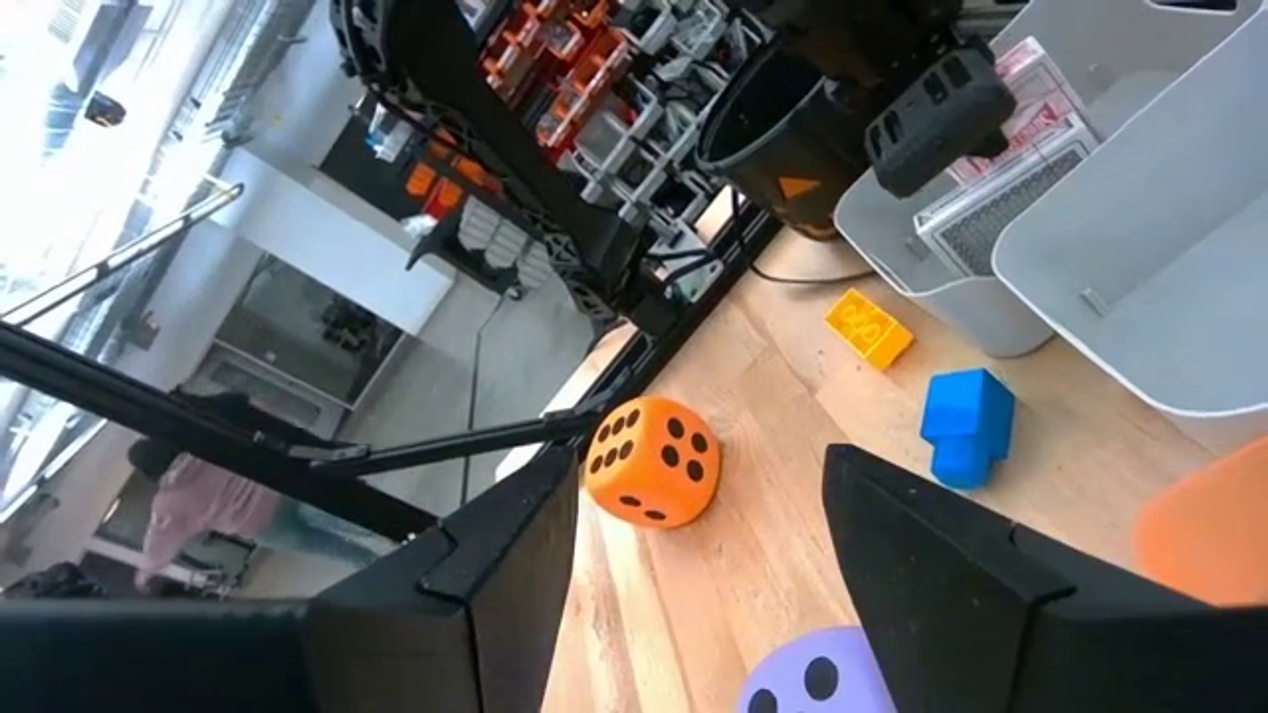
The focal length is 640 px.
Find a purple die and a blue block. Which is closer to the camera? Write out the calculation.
Purple die: pixel (821, 672), depth ≈ 25.9 cm
Blue block: pixel (965, 426), depth ≈ 31.8 cm
Compare the depths: 25.9 < 31.8
Closer to the camera: purple die
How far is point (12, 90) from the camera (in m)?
2.965
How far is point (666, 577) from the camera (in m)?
0.494
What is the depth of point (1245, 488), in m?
0.197
